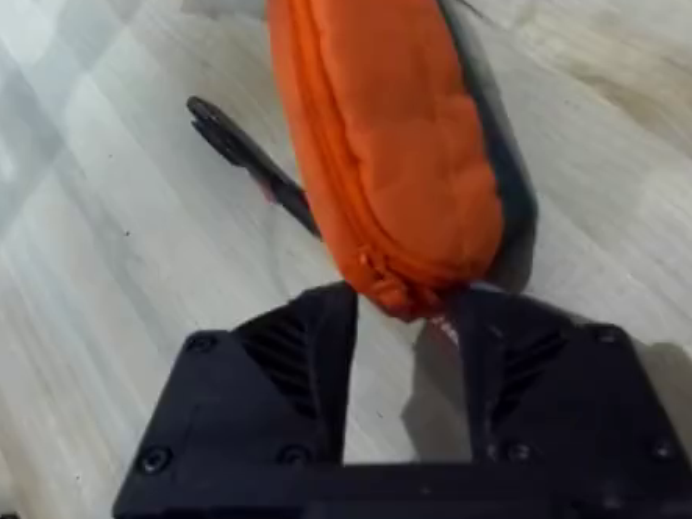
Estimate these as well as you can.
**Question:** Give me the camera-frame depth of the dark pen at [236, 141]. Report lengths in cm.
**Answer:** About 32.3 cm.

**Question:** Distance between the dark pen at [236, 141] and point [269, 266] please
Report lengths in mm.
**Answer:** It's about 74 mm.

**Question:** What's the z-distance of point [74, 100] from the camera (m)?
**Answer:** I'd say 0.422 m.

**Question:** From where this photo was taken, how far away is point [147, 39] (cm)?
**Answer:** Close to 38.8 cm.

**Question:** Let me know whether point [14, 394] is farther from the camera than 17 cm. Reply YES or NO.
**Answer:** YES

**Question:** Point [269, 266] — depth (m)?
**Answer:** It's about 0.306 m away.

